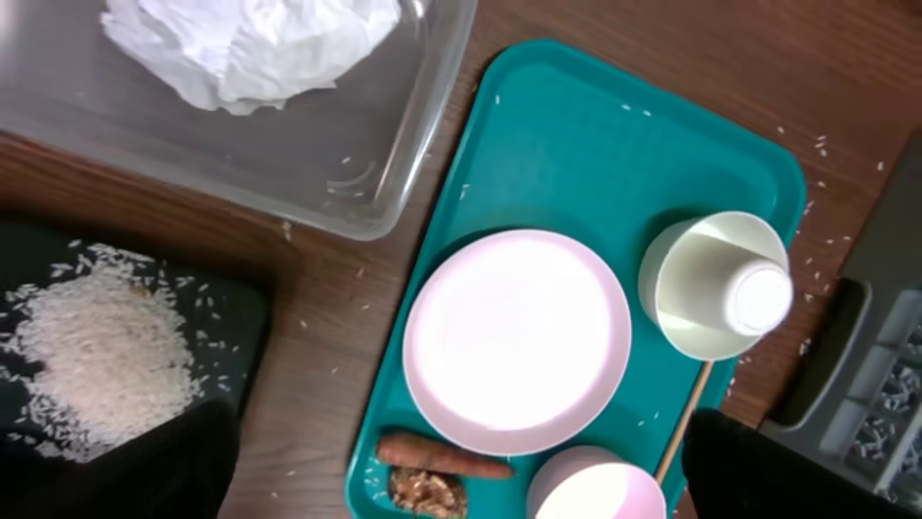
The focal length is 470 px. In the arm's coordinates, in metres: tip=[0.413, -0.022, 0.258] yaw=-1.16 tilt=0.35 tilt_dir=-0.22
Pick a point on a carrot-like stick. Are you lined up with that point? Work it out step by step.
Carrot-like stick: pixel (448, 462)
Spot straight below the gripper: (385, 243)
Error right in the picture ≈ 0.045 m
Error up in the picture ≈ -0.174 m
Picture right, in the arm's axes = (cos(yaw), sin(yaw)) = (cos(-1.16), sin(-1.16)) = (0.399, -0.917)
Picture up, in the arm's axes = (-sin(yaw), cos(yaw)) = (0.917, 0.399)
Move = error right × picture right + error up × picture up = 0.045 × (0.399, -0.917) + (-0.174) × (0.917, 0.399) = (-0.142, -0.111) m
Target = tip + move = (0.413, -0.022) + (-0.142, -0.111) = (0.271, -0.133) m
Distance to move = √((-0.142)² + (-0.111)²) = 0.180 m
Lined up (within 0.02 m)? 0.180 ≥ 0.02, so no
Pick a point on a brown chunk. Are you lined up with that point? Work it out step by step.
Brown chunk: pixel (425, 495)
Spot straight below the gripper: (385, 243)
Error right in the picture ≈ 0.026 m
Error up in the picture ≈ -0.203 m
Picture right, in the arm's axes = (cos(yaw), sin(yaw)) = (cos(-1.16), sin(-1.16)) = (0.399, -0.917)
Picture up, in the arm's axes = (-sin(yaw), cos(yaw)) = (0.917, 0.399)
Move = error right × picture right + error up × picture up = 0.026 × (0.399, -0.917) + (-0.203) × (0.917, 0.399) = (-0.176, -0.105) m
Target = tip + move = (0.413, -0.022) + (-0.176, -0.105) = (0.237, -0.127) m
Distance to move = √((-0.176)² + (-0.105)²) = 0.205 m
Lined up (within 0.02 m)? 0.205 ≥ 0.02, so no
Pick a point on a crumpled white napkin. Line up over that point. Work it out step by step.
Crumpled white napkin: pixel (254, 42)
Spot straight below the gripper: (385, 243)
Error right in the picture ≈ -0.076 m
Error up in the picture ≈ 0.128 m
Picture right, in the arm's axes = (cos(yaw), sin(yaw)) = (cos(-1.16), sin(-1.16)) = (0.399, -0.917)
Picture up, in the arm's axes = (-sin(yaw), cos(yaw)) = (0.917, 0.399)
Move = error right × picture right + error up × picture up = -0.076 × (0.399, -0.917) + 0.128 × (0.917, 0.399) = (0.087, 0.121) m
Target = tip + move = (0.413, -0.022) + (0.087, 0.121) = (0.500, 0.099) m
Distance to move = √(0.087² + 0.121²) = 0.149 m
Lined up already (within 0.02 m)? 0.149 ≥ 0.02, so no
